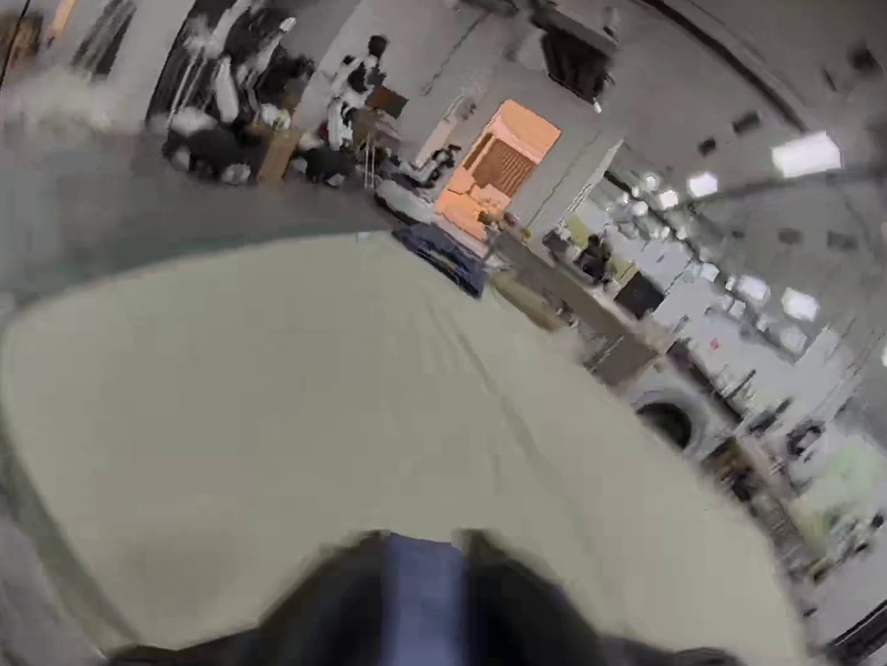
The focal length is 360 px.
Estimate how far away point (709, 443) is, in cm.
133.9
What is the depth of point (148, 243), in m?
1.260
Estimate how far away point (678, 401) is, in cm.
134.2
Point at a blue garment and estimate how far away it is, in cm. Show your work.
Position in the image: (431, 243)
Edges: (408, 226), (484, 283)
Size in pixels = sqrt((484 - 408)^2 + (283 - 226)^2) = 95 px
True size: about 26.1 cm
Depth = focal length * true size / size in pixels = 360 * 26.1 / 95 = 98.9 cm
